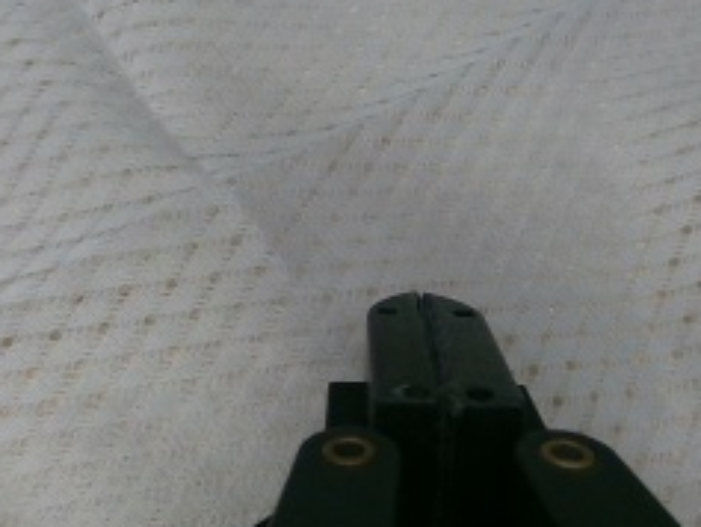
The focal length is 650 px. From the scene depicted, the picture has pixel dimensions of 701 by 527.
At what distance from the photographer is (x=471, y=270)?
0.522 feet

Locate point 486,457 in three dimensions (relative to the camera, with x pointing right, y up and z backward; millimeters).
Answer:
(16, -23, -76)

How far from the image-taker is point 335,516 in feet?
0.20

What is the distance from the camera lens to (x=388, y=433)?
77 mm

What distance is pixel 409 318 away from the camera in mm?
105

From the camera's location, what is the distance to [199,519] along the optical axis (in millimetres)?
125

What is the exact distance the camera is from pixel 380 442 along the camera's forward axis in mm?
73

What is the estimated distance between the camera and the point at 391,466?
68 mm

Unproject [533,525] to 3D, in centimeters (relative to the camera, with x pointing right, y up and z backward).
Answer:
(1.9, -2.7, -6.4)

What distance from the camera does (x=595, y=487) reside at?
2.53 inches

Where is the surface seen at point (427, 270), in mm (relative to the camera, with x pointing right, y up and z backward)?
(19, -2, -158)

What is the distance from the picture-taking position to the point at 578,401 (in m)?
0.15
